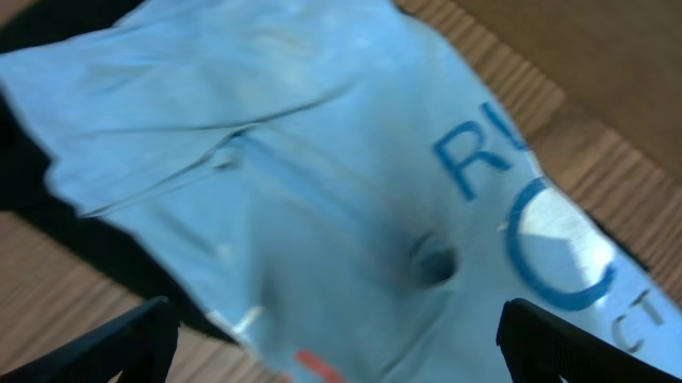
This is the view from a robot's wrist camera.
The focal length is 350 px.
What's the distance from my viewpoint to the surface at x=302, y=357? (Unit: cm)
The depth is 15.4 cm.
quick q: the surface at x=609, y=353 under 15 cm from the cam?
yes
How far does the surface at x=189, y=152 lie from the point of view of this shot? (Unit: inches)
About 6.6 in.
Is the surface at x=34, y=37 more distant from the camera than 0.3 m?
no
